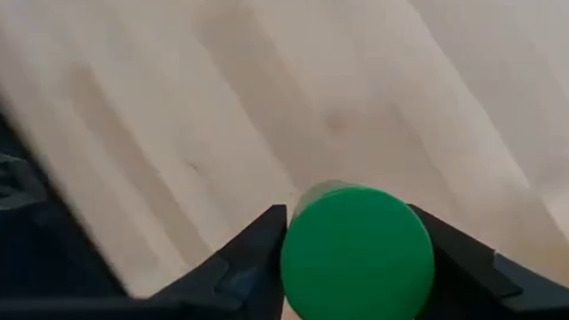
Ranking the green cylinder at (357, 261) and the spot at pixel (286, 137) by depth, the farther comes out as the spot at pixel (286, 137).
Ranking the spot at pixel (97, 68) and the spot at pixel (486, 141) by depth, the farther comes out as the spot at pixel (97, 68).
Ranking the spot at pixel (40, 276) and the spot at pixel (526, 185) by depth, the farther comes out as the spot at pixel (40, 276).
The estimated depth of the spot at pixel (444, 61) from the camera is 9.8 in.
